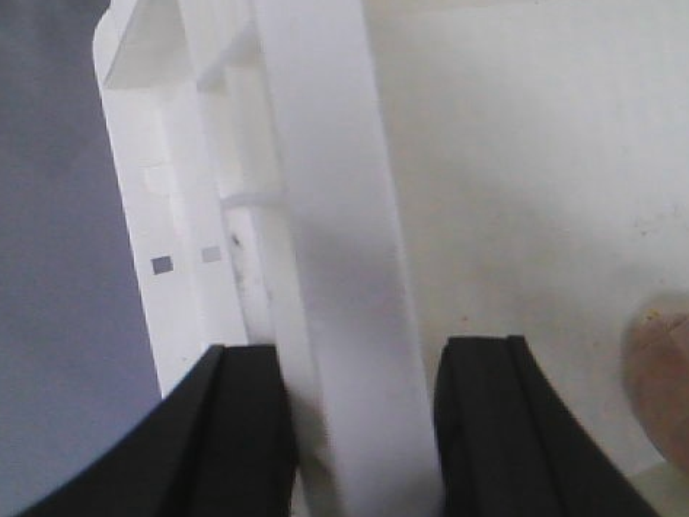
Q1. Camera distance of the surface at (477,28)?
[A] 16.5 cm
[B] 3.8 cm
[C] 7.9 cm
[D] 34.7 cm
A1. D

Q2. When you look at this picture and think about how far things are from the camera, which would you say is nearer, the surface at (293,306) or the surface at (560,469)?
[A] the surface at (560,469)
[B] the surface at (293,306)
A2. A

Q3. Is the surface at (193,389) less than 20 cm away from where the picture was taken?
[A] No
[B] Yes
A3. B

Q4. Distance, the surface at (293,306) to the surface at (248,431), in centimeters?
A4. 1.9 cm

Q5. Which is more close to camera, the surface at (638,484) or the surface at (248,431)?
[A] the surface at (638,484)
[B] the surface at (248,431)
A5. B

Q6. Could you estimate how far the surface at (226,61) is from the camera?
[A] 6.2 cm
[B] 12.0 cm
[C] 3.2 cm
A6. B

